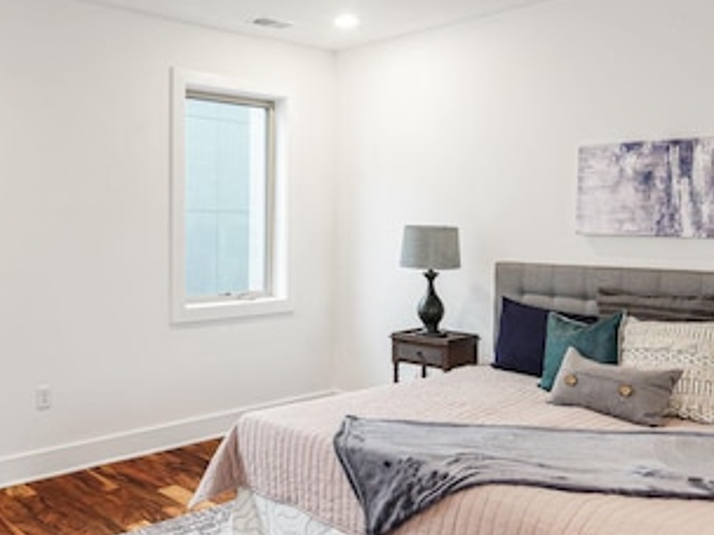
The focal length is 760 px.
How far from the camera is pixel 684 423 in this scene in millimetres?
3135

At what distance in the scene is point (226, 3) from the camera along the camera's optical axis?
419cm

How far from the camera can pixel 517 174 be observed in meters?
4.46

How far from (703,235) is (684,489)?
71.3 inches

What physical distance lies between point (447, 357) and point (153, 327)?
5.74 feet

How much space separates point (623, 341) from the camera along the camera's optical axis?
3469 mm

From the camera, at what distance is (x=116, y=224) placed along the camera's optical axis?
4.27 metres

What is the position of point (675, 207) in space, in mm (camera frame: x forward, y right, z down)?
(3805, 1543, -292)

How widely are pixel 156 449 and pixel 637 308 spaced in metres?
2.81

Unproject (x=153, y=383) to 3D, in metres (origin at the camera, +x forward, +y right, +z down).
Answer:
(4.49, -1.23, 0.70)

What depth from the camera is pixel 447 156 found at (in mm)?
4784

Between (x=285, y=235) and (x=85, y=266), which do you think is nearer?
(x=85, y=266)

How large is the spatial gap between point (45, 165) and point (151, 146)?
661 mm

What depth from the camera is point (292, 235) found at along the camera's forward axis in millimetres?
5214

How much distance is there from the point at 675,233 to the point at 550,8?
1431 mm

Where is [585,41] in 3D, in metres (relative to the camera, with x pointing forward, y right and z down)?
(4.13, 1.21, -1.21)

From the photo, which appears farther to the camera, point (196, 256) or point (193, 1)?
point (196, 256)

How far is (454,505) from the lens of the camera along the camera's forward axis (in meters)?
2.30

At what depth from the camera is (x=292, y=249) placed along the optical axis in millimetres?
5225

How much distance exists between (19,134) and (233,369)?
1.97m

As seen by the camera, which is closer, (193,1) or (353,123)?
(193,1)
